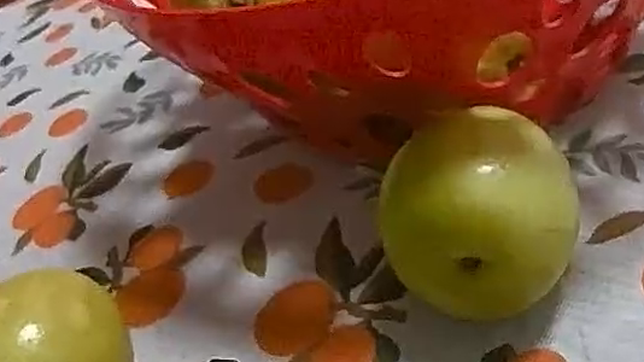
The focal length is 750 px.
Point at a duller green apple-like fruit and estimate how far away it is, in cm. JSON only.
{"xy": [481, 198], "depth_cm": 16.6}
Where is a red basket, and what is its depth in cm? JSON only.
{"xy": [527, 18], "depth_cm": 16.9}
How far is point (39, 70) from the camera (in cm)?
37.8
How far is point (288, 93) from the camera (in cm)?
19.5
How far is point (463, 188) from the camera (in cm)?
16.8
